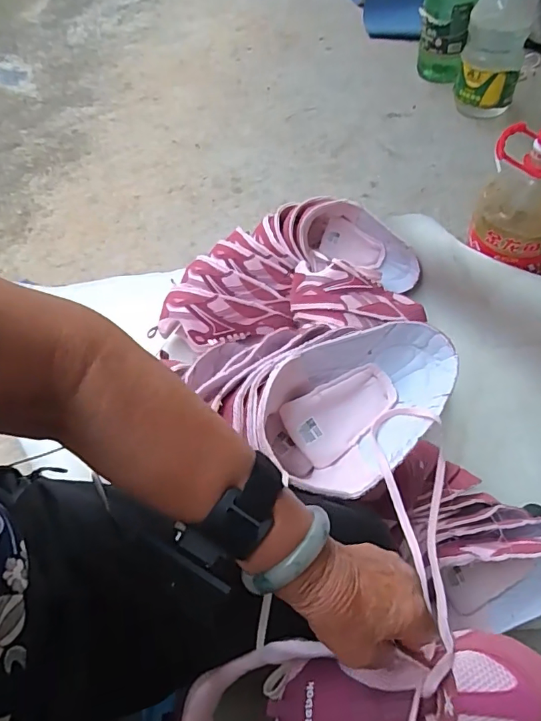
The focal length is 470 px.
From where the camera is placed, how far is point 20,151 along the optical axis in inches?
58.31

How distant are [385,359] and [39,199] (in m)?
1.161

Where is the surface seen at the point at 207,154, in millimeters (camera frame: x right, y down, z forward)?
(-176, -595, 1377)

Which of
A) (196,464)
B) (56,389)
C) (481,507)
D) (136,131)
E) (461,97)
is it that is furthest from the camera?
(136,131)

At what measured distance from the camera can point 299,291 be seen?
2.745 ft

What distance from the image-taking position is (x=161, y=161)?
4.446 ft

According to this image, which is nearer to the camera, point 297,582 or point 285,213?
point 297,582

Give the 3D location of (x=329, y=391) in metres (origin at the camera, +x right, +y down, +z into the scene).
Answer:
(0.069, 0.036, 0.535)

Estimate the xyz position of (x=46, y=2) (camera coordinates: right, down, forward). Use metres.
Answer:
(-0.937, -1.511, 2.054)

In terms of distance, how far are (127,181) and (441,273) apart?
2.989 ft

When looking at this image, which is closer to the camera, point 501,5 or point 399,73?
point 501,5

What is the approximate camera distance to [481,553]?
546 millimetres

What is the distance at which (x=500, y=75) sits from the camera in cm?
119.2

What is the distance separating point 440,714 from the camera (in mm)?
319

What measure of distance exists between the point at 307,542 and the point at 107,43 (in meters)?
2.080

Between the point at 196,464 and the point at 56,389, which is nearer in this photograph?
the point at 56,389

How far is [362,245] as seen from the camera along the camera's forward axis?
0.936 metres

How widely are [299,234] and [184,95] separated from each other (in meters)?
0.988

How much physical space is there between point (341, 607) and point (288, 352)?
274mm

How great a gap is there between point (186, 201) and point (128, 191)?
0.165m

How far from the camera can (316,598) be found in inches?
11.37

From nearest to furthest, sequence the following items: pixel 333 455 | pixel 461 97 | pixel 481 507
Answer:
pixel 333 455 → pixel 481 507 → pixel 461 97

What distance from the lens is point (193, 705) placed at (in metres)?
0.336
